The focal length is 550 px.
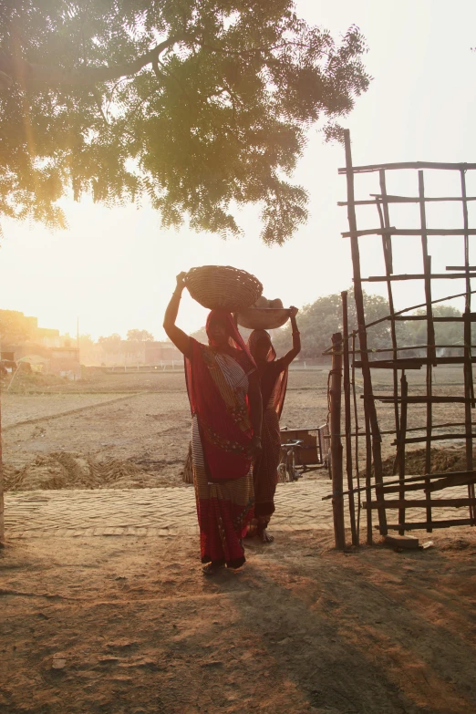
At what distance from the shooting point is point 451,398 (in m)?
4.62

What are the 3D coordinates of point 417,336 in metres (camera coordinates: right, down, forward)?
(20.75, -2.43, 63.19)

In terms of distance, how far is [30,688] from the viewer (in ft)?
8.54

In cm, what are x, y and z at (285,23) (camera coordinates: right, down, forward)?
(58, -402, 657)

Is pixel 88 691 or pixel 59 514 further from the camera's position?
pixel 59 514

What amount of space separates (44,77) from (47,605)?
16.8 feet

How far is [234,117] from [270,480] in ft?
15.6

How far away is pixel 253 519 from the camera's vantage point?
5.11 meters

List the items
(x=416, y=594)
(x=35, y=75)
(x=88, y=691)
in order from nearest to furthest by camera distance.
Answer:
(x=88, y=691)
(x=416, y=594)
(x=35, y=75)

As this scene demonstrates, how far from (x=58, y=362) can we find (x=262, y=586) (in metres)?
55.3

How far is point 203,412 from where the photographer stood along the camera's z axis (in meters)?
4.31

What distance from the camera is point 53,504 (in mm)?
6762

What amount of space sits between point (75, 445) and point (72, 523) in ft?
26.8

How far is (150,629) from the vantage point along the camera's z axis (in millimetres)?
3162

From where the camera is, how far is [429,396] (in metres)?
4.46

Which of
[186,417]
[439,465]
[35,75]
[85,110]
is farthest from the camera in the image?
[186,417]

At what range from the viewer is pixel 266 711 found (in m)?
2.42

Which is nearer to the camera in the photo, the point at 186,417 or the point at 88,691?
the point at 88,691

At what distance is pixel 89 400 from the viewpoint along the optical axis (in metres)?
27.2

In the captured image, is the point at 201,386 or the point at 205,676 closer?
the point at 205,676

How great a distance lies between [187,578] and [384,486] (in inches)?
75.1

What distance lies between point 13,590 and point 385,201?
14.2 ft

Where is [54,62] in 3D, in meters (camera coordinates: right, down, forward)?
(-2.03, -3.26, 6.04)
